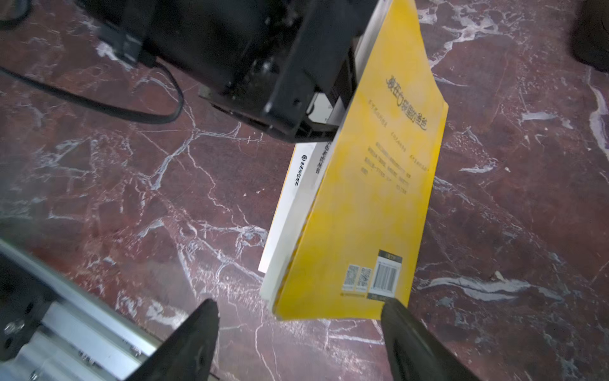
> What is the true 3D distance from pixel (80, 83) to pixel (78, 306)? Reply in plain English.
Roughly 26.1 cm.
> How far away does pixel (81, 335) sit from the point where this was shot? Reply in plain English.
Roughly 22.5 cm from the viewpoint.
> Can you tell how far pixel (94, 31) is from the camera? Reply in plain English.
I'd say 29.9 cm.
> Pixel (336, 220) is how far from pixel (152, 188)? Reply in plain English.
~22.8 cm
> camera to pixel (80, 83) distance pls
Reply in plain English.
The camera is 28.6 cm from pixel (80, 83).
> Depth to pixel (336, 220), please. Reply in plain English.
I'd say 13.5 cm.
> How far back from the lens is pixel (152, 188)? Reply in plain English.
That's 25.0 cm.
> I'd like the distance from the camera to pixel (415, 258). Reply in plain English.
Pixel (415, 258) sits about 21.0 cm away.
